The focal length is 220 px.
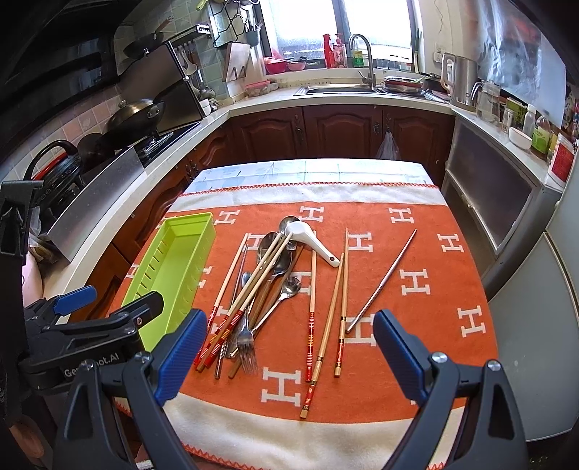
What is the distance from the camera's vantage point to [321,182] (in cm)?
47.7

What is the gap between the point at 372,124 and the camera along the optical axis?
0.84 metres

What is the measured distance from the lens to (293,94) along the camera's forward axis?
0.90 meters

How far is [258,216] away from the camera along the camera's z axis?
1.415 ft

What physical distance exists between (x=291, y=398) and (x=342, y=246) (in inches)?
9.34

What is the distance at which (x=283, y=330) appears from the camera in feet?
0.89

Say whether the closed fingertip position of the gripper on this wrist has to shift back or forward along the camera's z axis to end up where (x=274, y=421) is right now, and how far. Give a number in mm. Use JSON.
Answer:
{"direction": "forward", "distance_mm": 63}

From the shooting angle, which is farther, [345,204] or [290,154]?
[290,154]

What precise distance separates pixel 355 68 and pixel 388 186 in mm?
1171

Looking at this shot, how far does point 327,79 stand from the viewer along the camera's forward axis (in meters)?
1.10

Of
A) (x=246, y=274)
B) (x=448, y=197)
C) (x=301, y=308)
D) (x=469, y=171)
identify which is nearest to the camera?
(x=301, y=308)

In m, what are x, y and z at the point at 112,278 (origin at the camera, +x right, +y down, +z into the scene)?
(-0.421, 0.070, 0.396)

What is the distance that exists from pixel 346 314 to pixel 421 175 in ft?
1.40

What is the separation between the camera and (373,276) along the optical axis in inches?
12.00

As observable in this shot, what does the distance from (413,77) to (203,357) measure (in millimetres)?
1696

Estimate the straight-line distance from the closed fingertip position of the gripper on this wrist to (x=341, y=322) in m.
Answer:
0.16

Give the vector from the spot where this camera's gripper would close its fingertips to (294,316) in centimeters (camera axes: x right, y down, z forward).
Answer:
(0.4, 5.2, 15.2)

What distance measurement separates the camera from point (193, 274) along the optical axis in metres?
0.32

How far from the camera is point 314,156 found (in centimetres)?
101.4

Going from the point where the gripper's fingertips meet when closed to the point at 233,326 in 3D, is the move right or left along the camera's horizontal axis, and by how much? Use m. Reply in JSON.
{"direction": "left", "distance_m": 0.076}

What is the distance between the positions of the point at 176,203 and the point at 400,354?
58.9cm

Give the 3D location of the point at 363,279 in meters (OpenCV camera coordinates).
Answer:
(0.104, 0.043, 0.304)

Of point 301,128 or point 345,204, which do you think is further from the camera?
point 301,128

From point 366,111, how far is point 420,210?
0.68m

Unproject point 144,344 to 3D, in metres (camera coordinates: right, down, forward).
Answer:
(-0.231, 0.150, 0.272)

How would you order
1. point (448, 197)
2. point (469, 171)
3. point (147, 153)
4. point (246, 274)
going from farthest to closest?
1. point (448, 197)
2. point (469, 171)
3. point (147, 153)
4. point (246, 274)

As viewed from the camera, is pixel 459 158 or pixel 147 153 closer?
pixel 147 153
